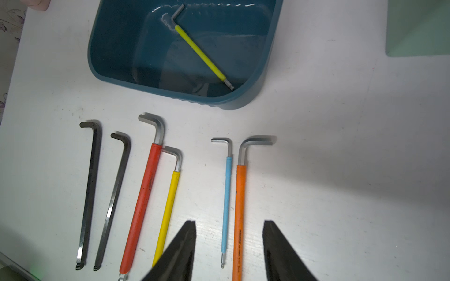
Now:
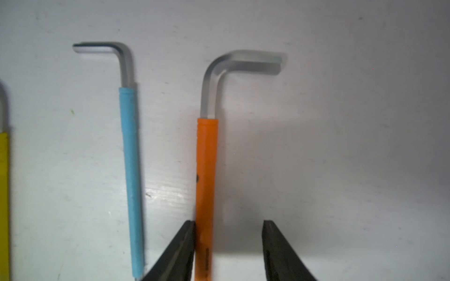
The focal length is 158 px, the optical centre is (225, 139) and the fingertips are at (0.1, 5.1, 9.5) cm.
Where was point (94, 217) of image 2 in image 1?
[206, 215]
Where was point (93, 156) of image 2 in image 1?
[210, 185]
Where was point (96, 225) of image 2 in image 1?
[206, 220]
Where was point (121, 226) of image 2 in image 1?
[217, 223]
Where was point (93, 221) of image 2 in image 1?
[205, 218]
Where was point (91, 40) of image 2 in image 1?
[217, 137]
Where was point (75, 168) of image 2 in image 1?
[202, 190]
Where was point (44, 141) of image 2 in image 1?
[192, 176]
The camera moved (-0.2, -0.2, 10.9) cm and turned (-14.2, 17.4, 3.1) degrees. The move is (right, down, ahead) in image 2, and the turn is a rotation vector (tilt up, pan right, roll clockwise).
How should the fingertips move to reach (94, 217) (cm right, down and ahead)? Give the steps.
Match in image 1: (206, 215)
Lens distortion: small
Corrected for the turn = (206, 215) rotated by (14.2, -17.4, -3.1) degrees = (161, 177)
Disparity in x = 161 - 94 = 67 px
Pixels from centre = 161 - 225 = -64 px
Depth = (focal length * move right - pixels from centre * move ahead) / disparity = (158 * (-0.2) - (-64) * 10.9) / 67 = (-31.6 - (-697.6)) / 67 = 666 / 67 = 9.9 cm
Right of the camera: about -8.3 cm
Down from the camera: about 4.6 cm
Offset = (right, down, depth) - fingertips = (-8.3, 4.6, 9.9) - (0.1, 5.1, 9.5) = (-8.4, -0.5, 0.4) cm
If I closed now, would that point be between the fingertips? no
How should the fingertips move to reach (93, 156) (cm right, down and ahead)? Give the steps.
Match in image 1: (210, 185)
Lens distortion: small
Corrected for the turn = (210, 185) rotated by (14.2, -17.4, -3.1) degrees = (162, 148)
Disparity in x = 162 - 93 = 69 px
Pixels from centre = 162 - 225 = -63 px
Depth = (focal length * move right - pixels from centre * move ahead) / disparity = (158 * (-0.2) - (-63) * 10.9) / 69 = (-31.6 - (-686.7)) / 69 = 655.1 / 69 = 9.5 cm
Right of the camera = (x - centre x) * depth / focal length = (93 - 225) * 9.5 / 158 = -7.9 cm
Down from the camera = (y - centre y) * depth / focal length = (156 - 139) * 9.5 / 158 = 1.0 cm
Offset = (right, down, depth) - fingertips = (-7.9, 1.0, 9.5) - (0.1, 5.1, 9.5) = (-8.0, -4.1, 0.0) cm
If I closed now, would that point be between the fingertips? no
